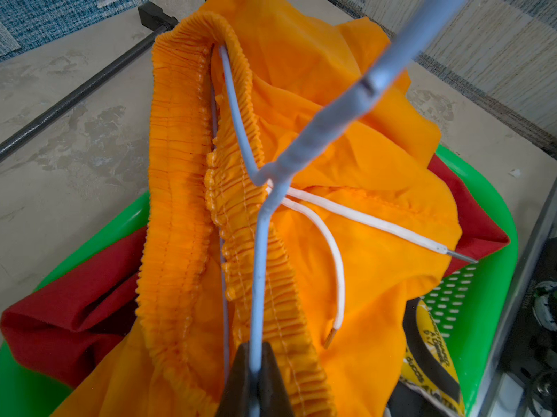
* **the orange shorts at x=332, y=253 range from camera:** 13.9 cm.
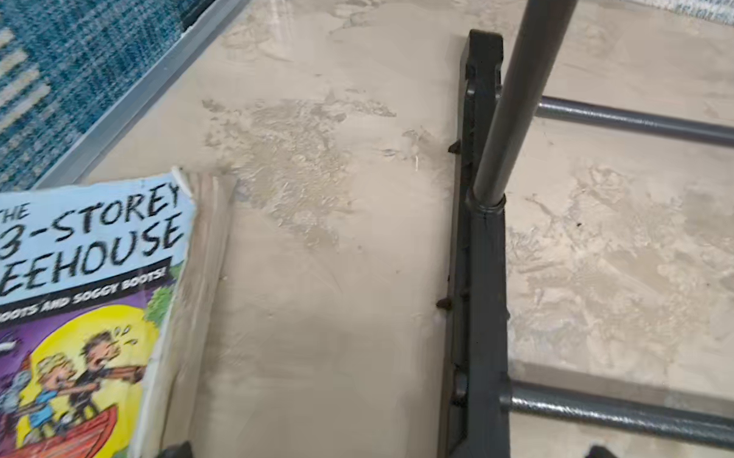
* **the worn paperback at x=34, y=326 range from camera:** 17.0 cm.
